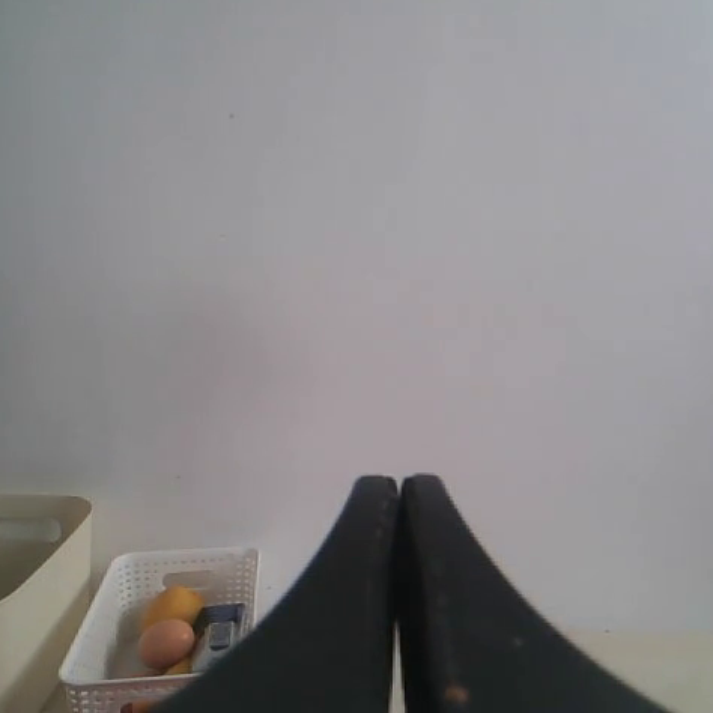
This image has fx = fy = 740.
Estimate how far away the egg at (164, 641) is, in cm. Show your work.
Physical size ≈ 4.4 cm
Opposite edges: (152, 625), (179, 661)
Apparent size = √((179 − 152)² + (661 − 625)²) = 45 px
Depth = focal length × physical size ÷ apparent size = 740 × 4.4 ÷ 45 = 72.4 cm
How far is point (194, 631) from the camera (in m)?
0.719
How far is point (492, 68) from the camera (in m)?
0.686
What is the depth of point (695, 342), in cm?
72.9
